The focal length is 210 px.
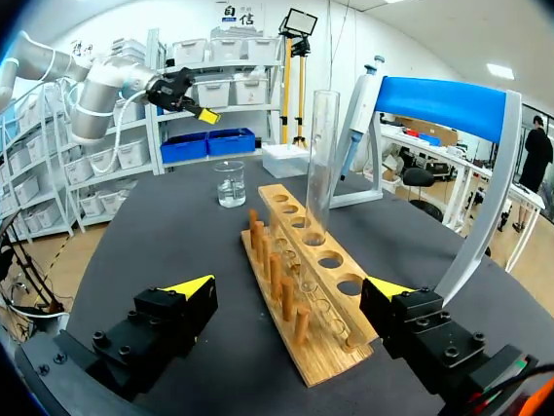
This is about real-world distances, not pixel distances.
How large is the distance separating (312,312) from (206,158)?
169.6 cm

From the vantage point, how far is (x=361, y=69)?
2.249 meters

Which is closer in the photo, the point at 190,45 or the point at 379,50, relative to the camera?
the point at 190,45

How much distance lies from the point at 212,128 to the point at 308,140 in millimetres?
1189

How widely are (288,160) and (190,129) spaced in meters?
1.928

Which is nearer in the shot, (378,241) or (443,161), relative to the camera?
(378,241)

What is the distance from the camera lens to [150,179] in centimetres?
59.4

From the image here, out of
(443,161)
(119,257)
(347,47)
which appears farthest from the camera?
(347,47)

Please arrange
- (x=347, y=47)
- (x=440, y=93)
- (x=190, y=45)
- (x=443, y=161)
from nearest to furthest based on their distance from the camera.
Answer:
(x=440, y=93)
(x=190, y=45)
(x=443, y=161)
(x=347, y=47)

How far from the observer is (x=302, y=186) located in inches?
20.00

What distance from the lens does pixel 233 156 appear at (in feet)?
5.704

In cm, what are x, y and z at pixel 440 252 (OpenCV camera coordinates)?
(27.7, 7.8, 26.3)

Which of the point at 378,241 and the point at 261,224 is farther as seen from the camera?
the point at 378,241

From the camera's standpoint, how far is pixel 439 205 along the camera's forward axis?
1.675 m

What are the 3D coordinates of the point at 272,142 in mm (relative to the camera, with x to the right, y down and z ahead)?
(-57, -698, 2129)

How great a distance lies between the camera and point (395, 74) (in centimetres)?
241.0

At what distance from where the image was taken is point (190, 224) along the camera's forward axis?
1.198 feet

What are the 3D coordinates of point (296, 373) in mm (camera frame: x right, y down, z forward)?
(15, 151, 142)

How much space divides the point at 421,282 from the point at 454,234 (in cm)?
18.5

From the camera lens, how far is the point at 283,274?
9.39 inches

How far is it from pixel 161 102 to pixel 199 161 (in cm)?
134.5

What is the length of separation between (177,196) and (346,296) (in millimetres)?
466

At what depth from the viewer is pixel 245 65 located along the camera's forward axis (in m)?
1.467
